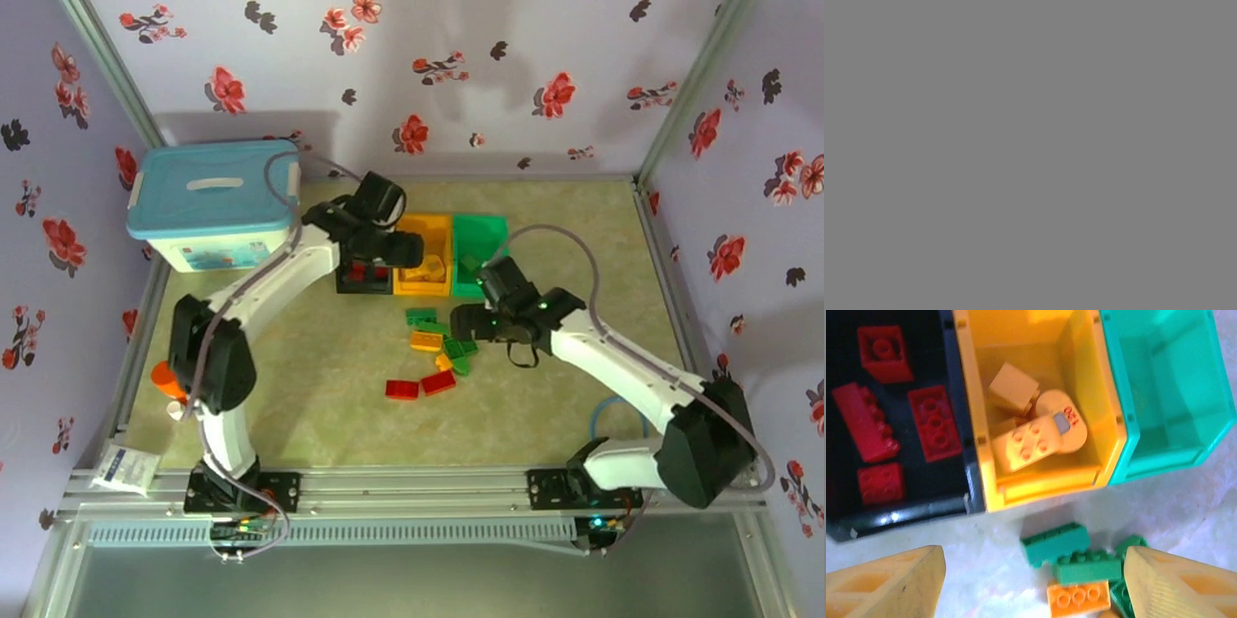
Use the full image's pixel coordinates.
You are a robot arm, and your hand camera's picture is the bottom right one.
- Work out how the tool tip must move in its own frame to touch the green bin seen at (x=1166, y=387).
- Head 15.4 cm to the right, 0.7 cm up and 23.7 cm forward.
- Sideways distance, fingertips to the orange-yellow bin seen at (x=1044, y=486)?
- It's 0.8 cm to the right.
- Find the left/right offset of the black bin seen at (x=897, y=512) relative to the tips of the gripper.
- Just about 10.9 cm to the left.
- Depth estimate for the black bin seen at (x=897, y=512), please.
- 19.9 cm.
